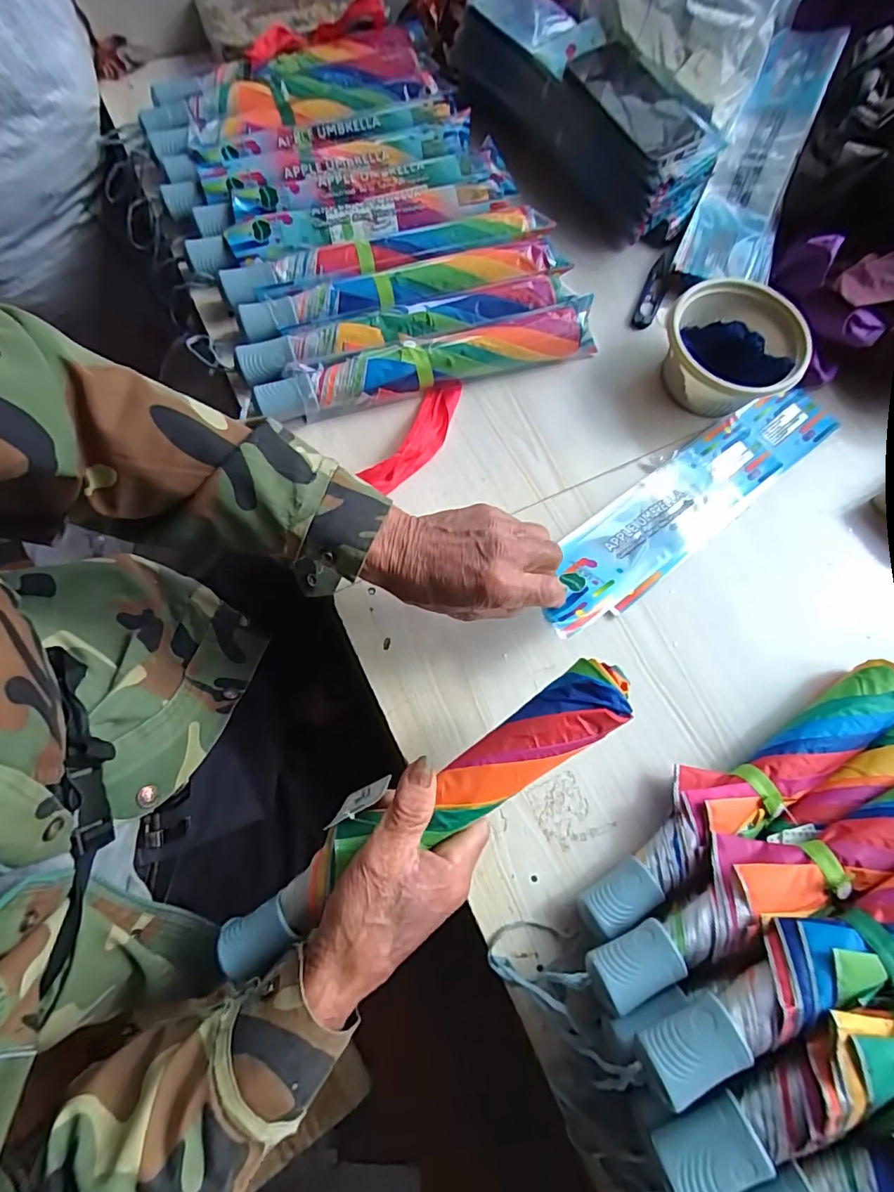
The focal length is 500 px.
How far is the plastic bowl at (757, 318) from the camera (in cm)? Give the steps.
Endpoints: (665, 355), (812, 354)
Real span ≈ 15.5 cm
Apparent span = √((812 − 665)² + (355 − 354)²) = 147 px
Depth = focal length × real span ÷ apparent span = 500 × 15.5 ÷ 147 = 52.7 cm
